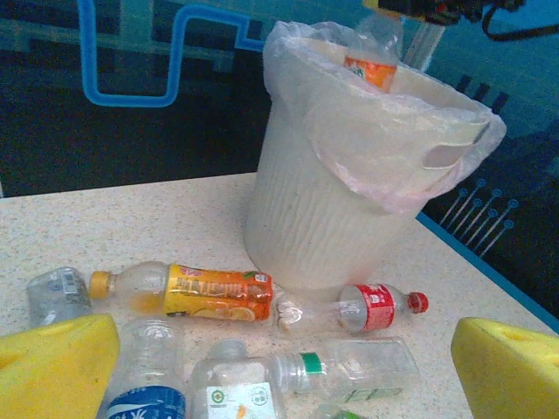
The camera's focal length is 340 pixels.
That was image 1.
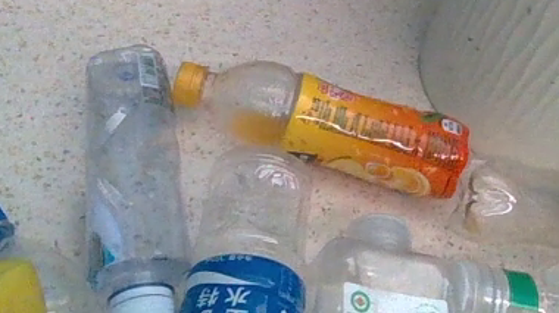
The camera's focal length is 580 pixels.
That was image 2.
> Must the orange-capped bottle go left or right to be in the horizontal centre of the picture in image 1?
right
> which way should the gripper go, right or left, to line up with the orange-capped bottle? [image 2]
right
